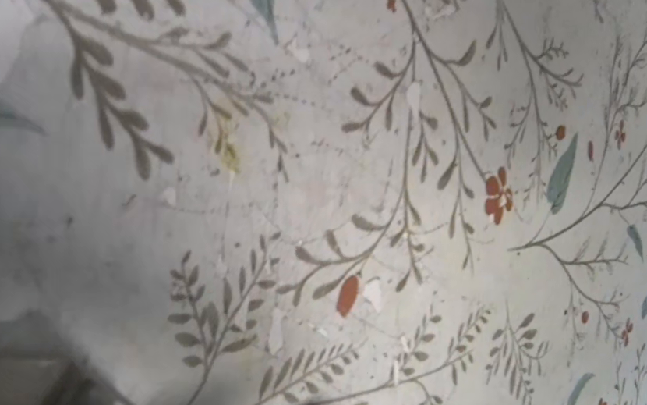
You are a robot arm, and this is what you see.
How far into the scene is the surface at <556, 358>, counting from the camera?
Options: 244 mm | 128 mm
244 mm
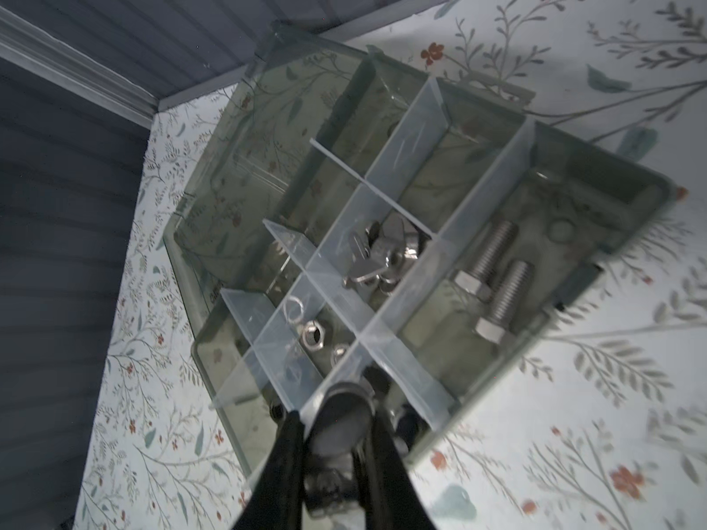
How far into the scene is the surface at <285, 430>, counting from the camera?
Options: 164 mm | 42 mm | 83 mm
83 mm
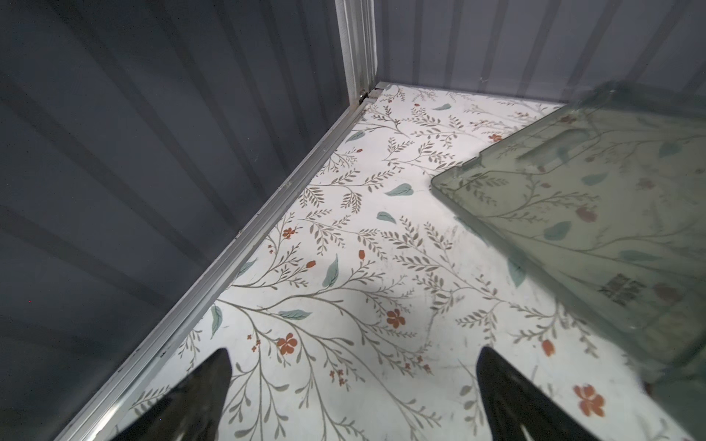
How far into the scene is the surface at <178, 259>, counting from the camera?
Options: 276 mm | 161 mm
276 mm
